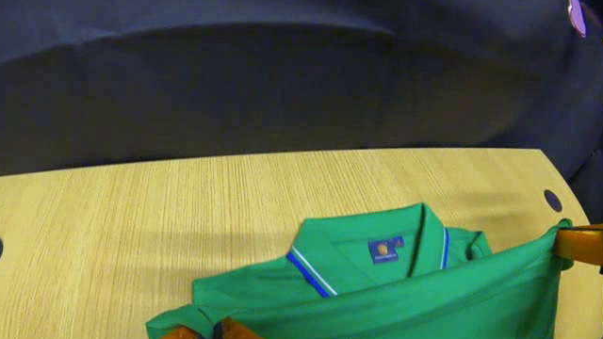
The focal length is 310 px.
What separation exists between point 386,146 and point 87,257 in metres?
0.374

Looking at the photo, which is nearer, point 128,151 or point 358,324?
point 358,324

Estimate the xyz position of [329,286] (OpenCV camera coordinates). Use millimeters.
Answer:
(27, 105, 226)

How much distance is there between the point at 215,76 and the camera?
26.0cm

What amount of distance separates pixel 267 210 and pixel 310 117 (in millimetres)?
123

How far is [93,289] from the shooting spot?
0.187 meters

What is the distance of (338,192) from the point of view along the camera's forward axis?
0.321 m

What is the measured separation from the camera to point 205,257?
23.5 centimetres

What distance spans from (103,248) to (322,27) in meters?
0.307

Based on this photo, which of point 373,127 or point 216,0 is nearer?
point 216,0

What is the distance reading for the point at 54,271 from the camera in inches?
7.40

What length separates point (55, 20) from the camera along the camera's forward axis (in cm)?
16.7

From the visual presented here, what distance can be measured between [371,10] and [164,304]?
0.344 metres

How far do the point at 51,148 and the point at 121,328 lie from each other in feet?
0.817

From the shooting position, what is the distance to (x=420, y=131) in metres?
0.382

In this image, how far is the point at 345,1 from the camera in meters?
0.235

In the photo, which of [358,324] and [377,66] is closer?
[358,324]

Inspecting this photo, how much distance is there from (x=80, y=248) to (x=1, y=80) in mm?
220

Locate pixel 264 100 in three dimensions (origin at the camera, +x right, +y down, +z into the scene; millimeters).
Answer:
(-34, -79, 294)

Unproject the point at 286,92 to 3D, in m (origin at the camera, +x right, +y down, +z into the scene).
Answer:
(-0.011, -0.087, 0.293)

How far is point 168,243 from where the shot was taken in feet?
0.787
